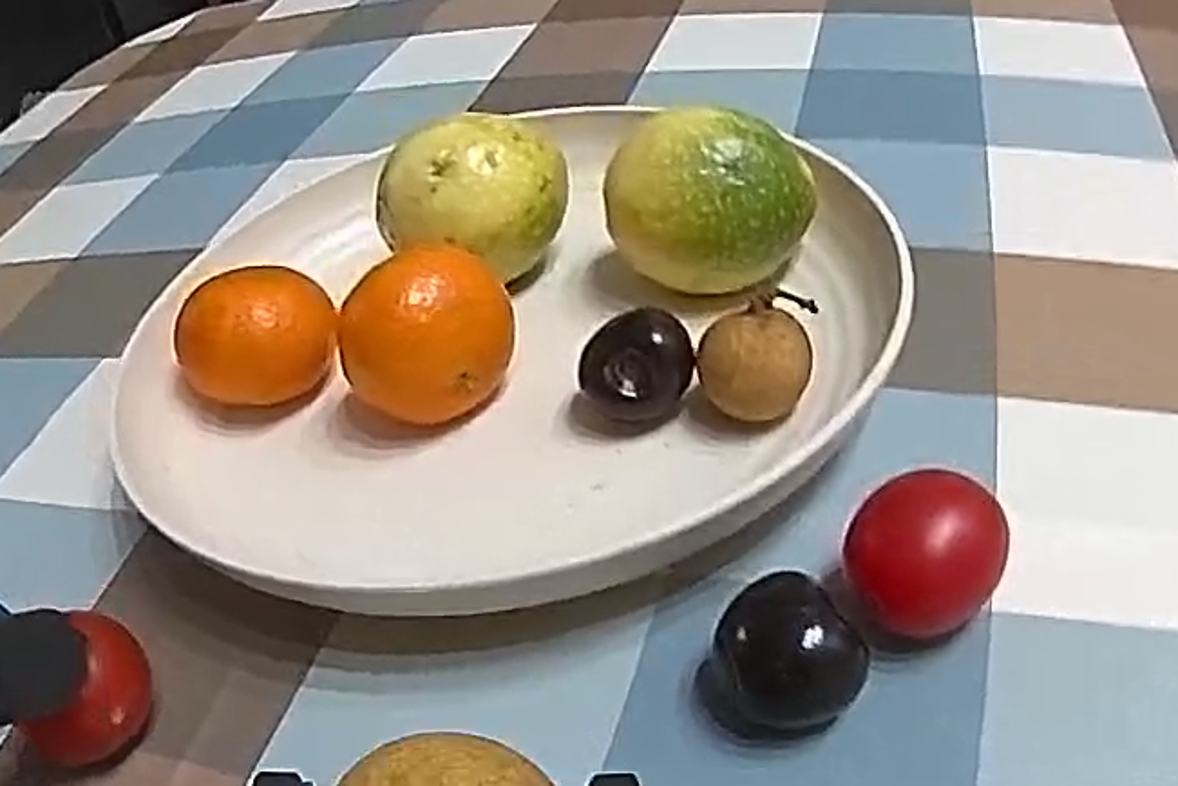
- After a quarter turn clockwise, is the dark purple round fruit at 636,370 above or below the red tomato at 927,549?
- above
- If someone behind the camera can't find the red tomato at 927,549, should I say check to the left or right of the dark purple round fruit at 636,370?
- right
